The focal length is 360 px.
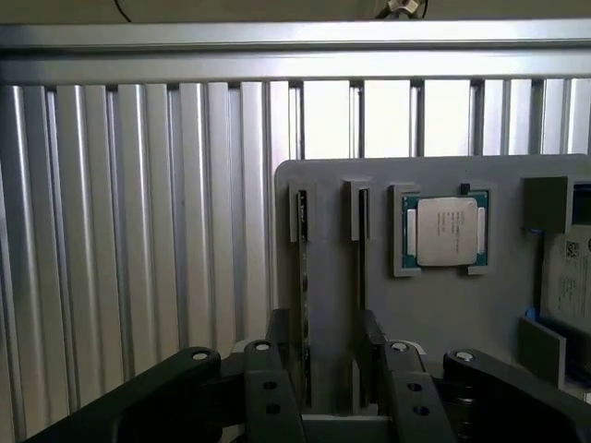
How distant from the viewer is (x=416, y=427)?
0.07 meters

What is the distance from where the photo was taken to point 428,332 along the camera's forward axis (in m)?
0.24

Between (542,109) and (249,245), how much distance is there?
8.54 inches

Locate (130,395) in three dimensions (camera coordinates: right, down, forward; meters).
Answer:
(-0.037, 0.039, 0.082)

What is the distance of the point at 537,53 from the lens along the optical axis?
0.24 meters

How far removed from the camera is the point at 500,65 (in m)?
0.24

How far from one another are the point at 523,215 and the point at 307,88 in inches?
6.47

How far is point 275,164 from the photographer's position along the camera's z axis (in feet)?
0.80

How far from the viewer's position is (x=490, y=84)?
0.24m

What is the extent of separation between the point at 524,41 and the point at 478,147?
0.07 meters

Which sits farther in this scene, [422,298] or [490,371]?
[422,298]

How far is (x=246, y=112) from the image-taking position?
24.1 cm

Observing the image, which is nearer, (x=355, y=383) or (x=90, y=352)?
(x=355, y=383)

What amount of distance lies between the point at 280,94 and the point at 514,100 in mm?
157

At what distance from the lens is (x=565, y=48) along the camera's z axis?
23.9 centimetres

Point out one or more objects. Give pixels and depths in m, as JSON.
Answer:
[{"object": "ram", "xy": [303, 277], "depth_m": 0.230}]

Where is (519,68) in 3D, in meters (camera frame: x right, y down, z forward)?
(0.149, -0.104, 0.238)
